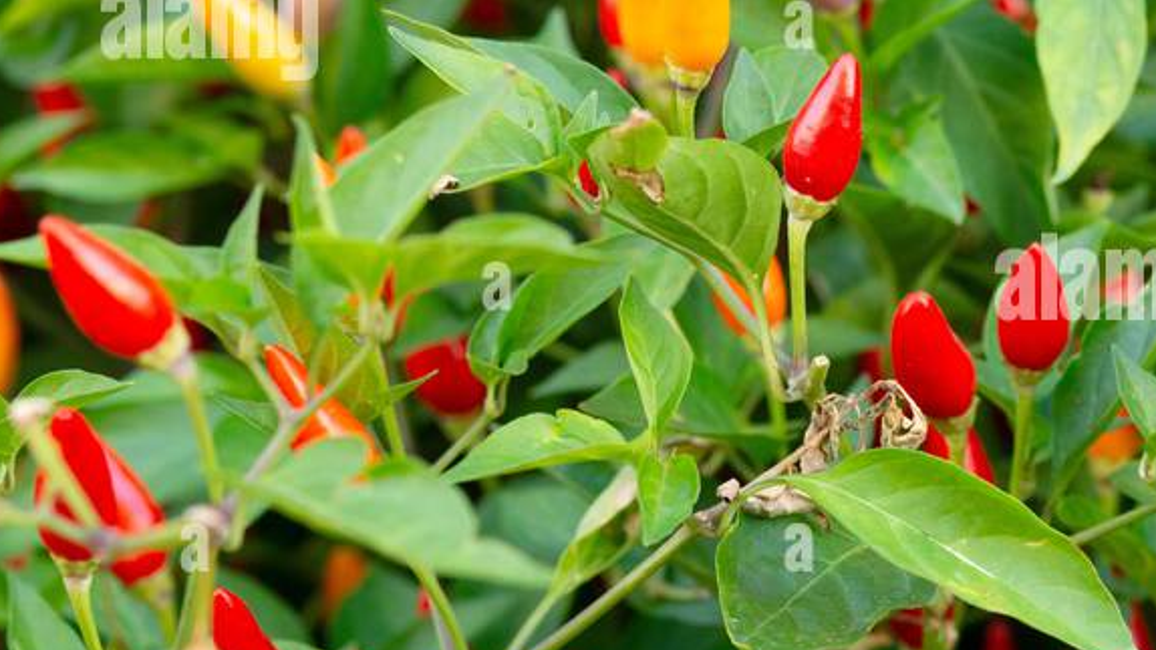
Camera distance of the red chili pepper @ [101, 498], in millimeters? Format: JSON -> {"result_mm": 479}
